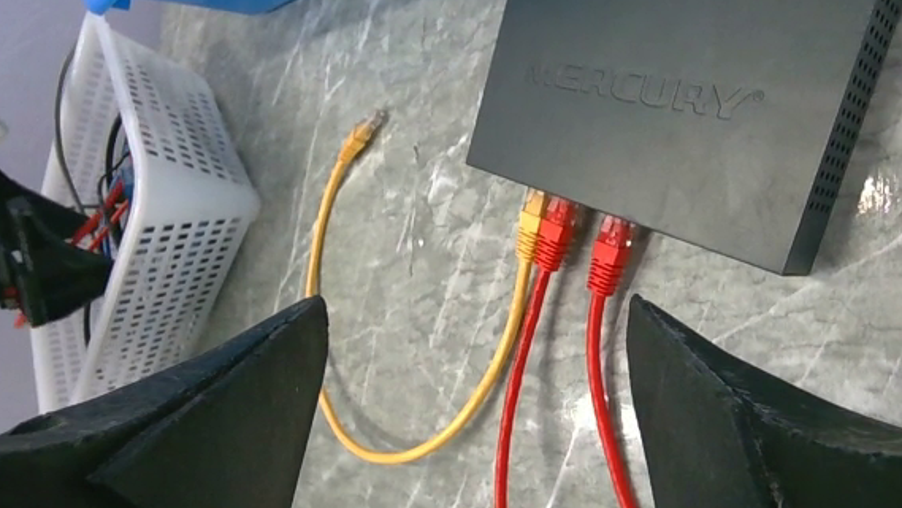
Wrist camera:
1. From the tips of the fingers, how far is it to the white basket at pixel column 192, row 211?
About 37.1 cm from the white basket.
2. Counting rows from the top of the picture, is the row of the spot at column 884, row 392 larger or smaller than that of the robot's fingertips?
The row number is larger for the spot at column 884, row 392.
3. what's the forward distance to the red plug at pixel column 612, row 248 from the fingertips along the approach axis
The red plug at pixel column 612, row 248: 7.7 cm.
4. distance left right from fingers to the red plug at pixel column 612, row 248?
Just about 5.2 cm right.
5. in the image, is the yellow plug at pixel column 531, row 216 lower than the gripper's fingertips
No.
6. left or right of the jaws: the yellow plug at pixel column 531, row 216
Right, no doubt.
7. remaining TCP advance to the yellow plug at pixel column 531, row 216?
About 10.8 cm along the axis.
